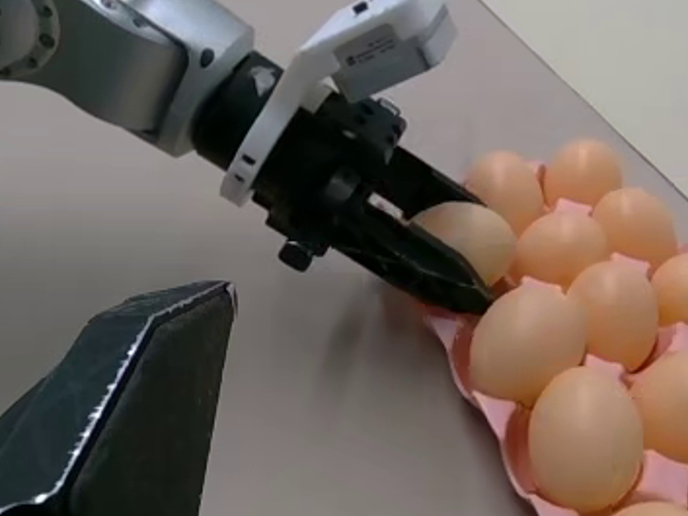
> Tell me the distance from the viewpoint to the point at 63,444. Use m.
0.062 meters
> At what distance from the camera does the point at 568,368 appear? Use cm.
28.8 centimeters
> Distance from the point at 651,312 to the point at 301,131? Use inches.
6.1 inches
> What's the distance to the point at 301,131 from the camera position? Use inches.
11.4 inches
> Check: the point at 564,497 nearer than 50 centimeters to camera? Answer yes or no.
yes
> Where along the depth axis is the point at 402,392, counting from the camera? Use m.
0.327 meters
